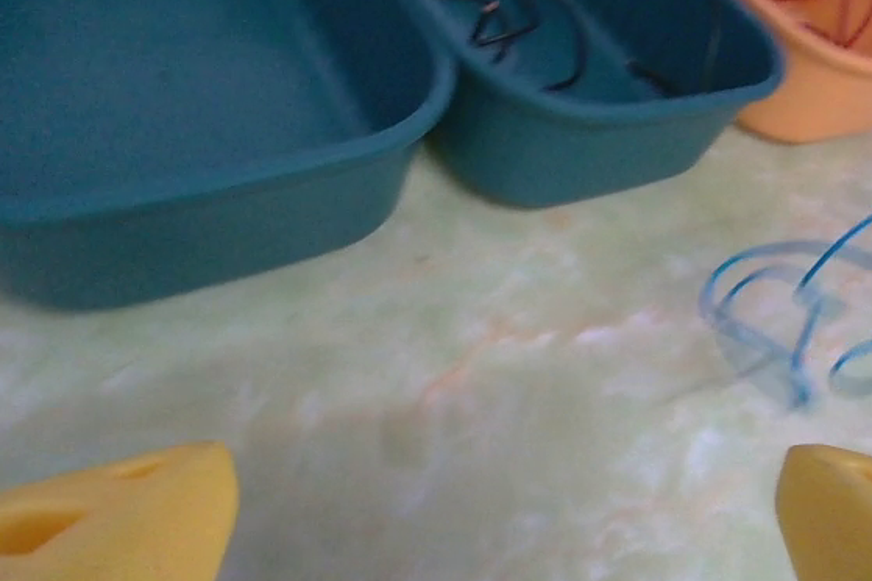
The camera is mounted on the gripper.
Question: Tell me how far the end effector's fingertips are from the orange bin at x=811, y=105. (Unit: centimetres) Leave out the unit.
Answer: 28.8

